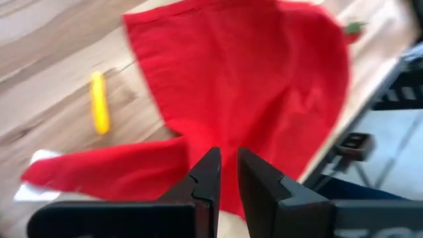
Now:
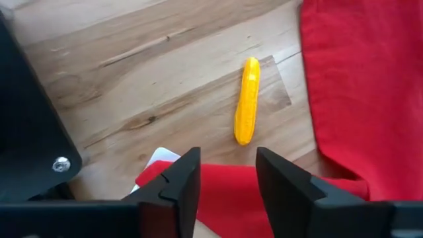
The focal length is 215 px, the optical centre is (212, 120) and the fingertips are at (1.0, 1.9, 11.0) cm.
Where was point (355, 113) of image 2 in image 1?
[185, 94]
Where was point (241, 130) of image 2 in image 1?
[98, 124]
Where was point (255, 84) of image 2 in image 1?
[101, 91]
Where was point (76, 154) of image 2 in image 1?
out of view
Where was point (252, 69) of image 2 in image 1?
[97, 81]
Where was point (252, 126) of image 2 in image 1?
[107, 121]
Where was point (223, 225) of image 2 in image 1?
[103, 191]
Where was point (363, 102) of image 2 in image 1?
[187, 87]
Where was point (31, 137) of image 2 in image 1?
out of view
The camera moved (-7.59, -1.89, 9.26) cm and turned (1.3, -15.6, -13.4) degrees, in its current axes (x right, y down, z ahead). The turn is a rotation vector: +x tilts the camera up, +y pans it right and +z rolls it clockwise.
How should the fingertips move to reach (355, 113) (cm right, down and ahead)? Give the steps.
Match in image 1: (185, 94)
Lens distortion: small
Corrected for the turn = (185, 94) rotated by (-1.3, 15.6, 13.4) degrees = (250, 100)
Shift in x = 250 - 355 = -105 px
Pixels from centre = 250 - 212 = 38 px
Depth = (focal length · move right - pixels from centre · move ahead) / shift = (215 · (-7.59) - 38 · 9.26) / (-105) = (-1631.85 - 351.88) / (-105) = -1983.73 / (-105) = 18.9 cm
Right of the camera ≈ 12.7 cm
Down from the camera ≈ -0.7 cm
From the fingertips = (right, down, depth) - fingertips = (12.7, -0.7, 18.9) - (1.0, 1.9, 11.0) = (11.7, -2.6, 7.9) cm
Between the fingers? no
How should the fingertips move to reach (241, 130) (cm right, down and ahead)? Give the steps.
Match in image 1: (98, 124)
Lens distortion: small
Corrected for the turn = (98, 124) rotated by (-1.3, 15.6, 13.4) degrees = (166, 111)
Shift in x = 166 - 241 = -75 px
Pixels from centre = 166 - 212 = -46 px
Depth = (focal length · move right - pixels from centre · move ahead) / shift = (215 · (-7.59) - (-46) · 9.26) / (-75) = (-1631.85 - (-425.96)) / (-75) = -1205.89 / (-75) = 16.1 cm
Right of the camera = (x - centre x) · depth / focal length = (241 - 212) · 16.1 / 215 = 2.2 cm
Down from the camera = (y - centre y) · depth / focal length = (130 - 120) · 16.1 / 215 = 0.7 cm
From the fingertips = (right, down, depth) - fingertips = (2.2, 0.7, 16.1) - (1.0, 1.9, 11.0) = (1.2, -1.2, 5.1) cm
Between the fingers? no
